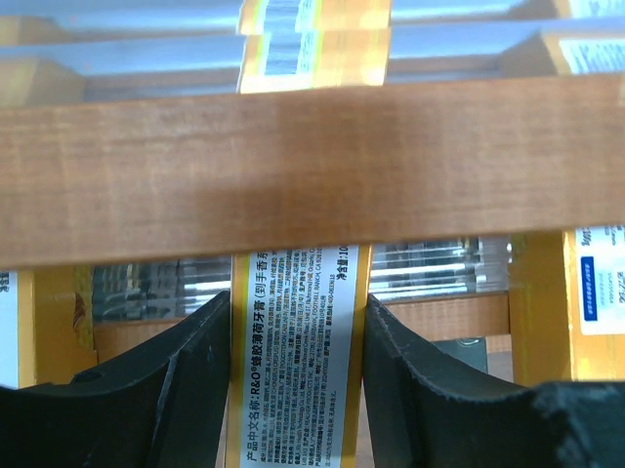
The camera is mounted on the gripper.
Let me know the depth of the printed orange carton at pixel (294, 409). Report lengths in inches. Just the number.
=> 4.6
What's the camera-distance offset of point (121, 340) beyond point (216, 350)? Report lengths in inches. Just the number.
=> 3.3
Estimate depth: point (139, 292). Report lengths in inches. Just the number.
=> 7.0
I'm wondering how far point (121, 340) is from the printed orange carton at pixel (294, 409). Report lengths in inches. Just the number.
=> 3.9
